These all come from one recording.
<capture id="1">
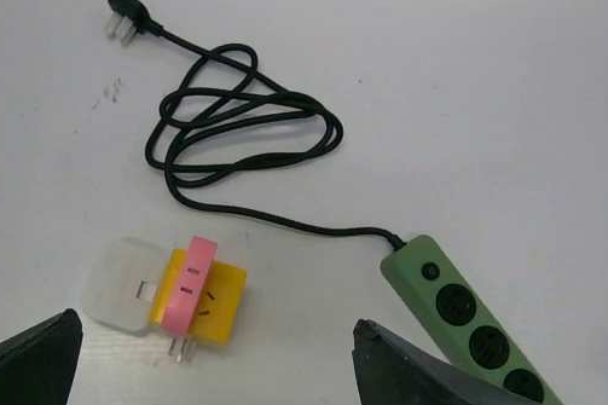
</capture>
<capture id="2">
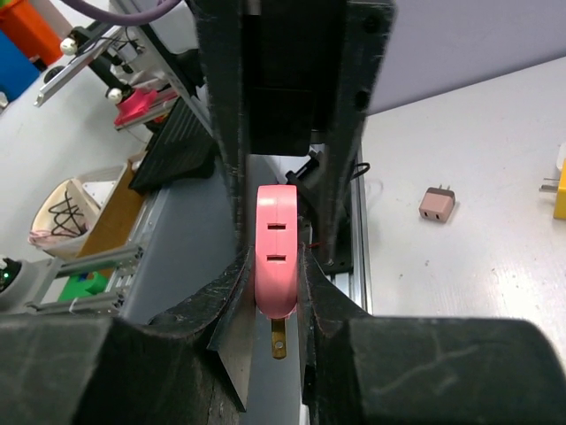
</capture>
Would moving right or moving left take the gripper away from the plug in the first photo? right
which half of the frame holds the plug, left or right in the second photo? right
